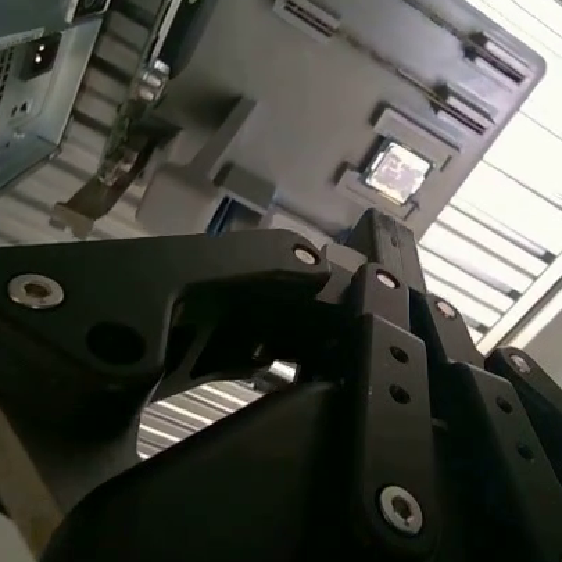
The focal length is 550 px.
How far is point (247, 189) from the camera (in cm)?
34.7
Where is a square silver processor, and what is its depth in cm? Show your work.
Position in the image: (397, 172)
Endpoints: (375, 159), (420, 186)
Size in pixels = √((420 - 375)² + (186 - 159)²) = 52 px
True size ≈ 3.4 cm
Depth = focal length · true size / size in pixels = 550 · 3.4 / 52 = 36.0 cm
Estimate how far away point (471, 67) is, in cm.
32.7
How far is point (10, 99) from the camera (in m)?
0.295
